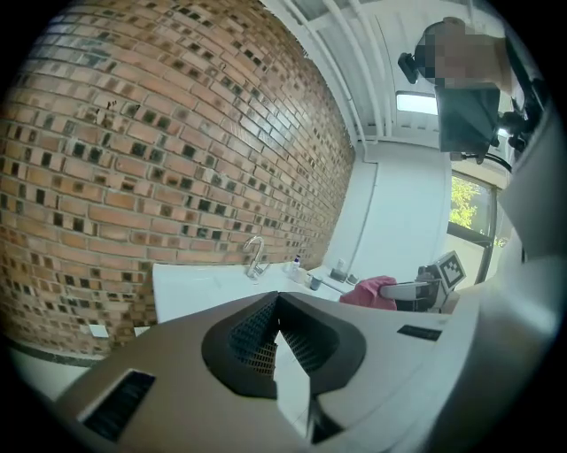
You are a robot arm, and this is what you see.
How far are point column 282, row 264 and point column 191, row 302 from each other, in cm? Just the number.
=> 76.1
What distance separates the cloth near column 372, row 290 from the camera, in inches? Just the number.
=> 8.9
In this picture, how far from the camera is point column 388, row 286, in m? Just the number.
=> 0.217
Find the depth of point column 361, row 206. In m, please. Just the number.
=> 1.673
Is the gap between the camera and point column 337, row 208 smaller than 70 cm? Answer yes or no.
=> No.
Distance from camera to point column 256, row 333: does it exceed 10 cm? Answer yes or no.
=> No.
